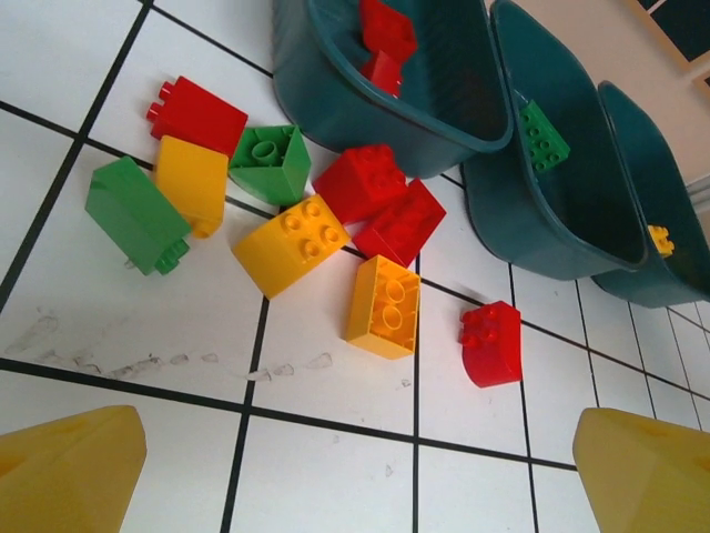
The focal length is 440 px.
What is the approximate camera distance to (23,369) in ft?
0.50

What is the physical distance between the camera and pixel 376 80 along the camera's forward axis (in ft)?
0.93

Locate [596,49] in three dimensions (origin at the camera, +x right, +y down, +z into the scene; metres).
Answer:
(0.312, -0.281, 0.556)

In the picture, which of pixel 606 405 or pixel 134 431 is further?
pixel 606 405

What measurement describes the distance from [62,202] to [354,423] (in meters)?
0.17

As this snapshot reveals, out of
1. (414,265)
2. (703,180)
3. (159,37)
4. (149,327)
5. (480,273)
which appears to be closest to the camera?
(149,327)

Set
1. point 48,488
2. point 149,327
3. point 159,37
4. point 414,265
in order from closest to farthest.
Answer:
point 48,488, point 149,327, point 159,37, point 414,265

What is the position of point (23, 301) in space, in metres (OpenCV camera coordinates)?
(-0.122, 0.012, 0.161)

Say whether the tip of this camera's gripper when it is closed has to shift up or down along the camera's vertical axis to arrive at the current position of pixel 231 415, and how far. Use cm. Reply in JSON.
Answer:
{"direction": "down", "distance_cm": 2.9}

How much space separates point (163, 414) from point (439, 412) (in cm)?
15.4

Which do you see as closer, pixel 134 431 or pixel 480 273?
pixel 134 431

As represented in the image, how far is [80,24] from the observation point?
0.21 meters

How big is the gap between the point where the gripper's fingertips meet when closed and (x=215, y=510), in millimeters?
115

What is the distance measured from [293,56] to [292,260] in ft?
0.38

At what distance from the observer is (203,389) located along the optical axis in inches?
7.34

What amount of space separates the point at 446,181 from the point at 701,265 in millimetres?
334

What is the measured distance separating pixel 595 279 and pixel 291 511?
36.9cm

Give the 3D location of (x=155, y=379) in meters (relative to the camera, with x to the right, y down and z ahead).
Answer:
(-0.080, 0.045, 0.177)

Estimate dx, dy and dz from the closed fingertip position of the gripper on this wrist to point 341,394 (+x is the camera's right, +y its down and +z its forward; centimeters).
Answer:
(-0.7, 3.0, 13.0)

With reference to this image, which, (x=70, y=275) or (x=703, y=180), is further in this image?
(x=703, y=180)

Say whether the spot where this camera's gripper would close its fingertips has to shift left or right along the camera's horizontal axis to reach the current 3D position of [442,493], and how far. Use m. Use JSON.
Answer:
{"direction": "right", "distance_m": 0.047}

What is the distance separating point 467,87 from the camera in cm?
33.5

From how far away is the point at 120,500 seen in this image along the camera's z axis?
87 millimetres

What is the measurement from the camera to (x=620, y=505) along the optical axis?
7.9cm

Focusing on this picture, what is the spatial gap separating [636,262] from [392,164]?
0.756 feet

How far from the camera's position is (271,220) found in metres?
0.21

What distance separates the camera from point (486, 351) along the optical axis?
10.69 inches
